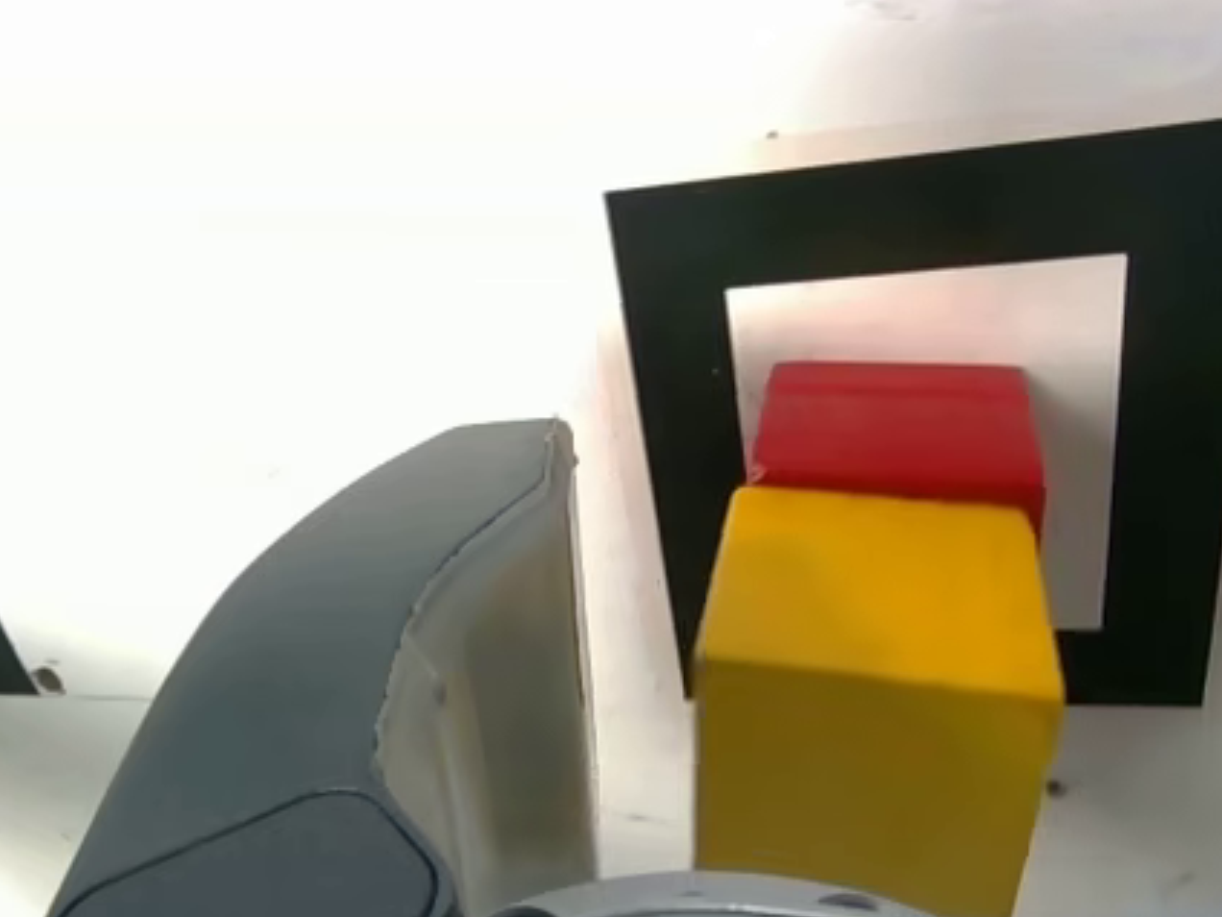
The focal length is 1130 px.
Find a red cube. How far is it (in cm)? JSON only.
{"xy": [845, 425], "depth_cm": 16.8}
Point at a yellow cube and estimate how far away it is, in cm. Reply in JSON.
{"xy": [877, 670], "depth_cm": 12.6}
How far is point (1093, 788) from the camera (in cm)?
22.1
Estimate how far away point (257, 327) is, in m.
0.213
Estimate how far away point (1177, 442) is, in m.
0.182
